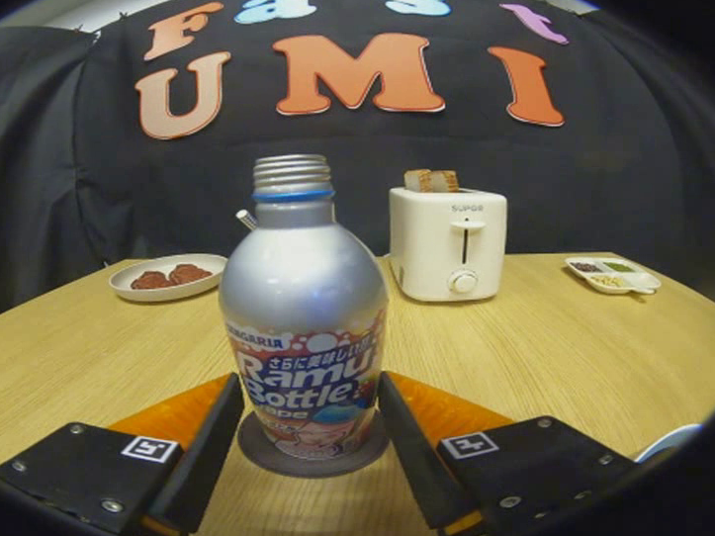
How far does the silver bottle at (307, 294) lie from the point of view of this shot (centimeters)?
Roughly 10.0cm.
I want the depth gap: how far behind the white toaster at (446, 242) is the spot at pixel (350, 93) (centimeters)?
The spot at pixel (350, 93) is 27.5cm farther back.
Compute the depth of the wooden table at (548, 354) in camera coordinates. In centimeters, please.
Roughly 27.8cm from the viewpoint.
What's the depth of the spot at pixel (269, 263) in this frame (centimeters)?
I'd say 10.3cm.
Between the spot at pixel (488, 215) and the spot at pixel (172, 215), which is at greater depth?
The spot at pixel (172, 215) is the more distant one.
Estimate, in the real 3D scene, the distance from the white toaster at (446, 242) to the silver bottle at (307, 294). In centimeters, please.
I get 32.6cm.
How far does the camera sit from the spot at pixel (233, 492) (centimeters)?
Roughly 13.2cm.
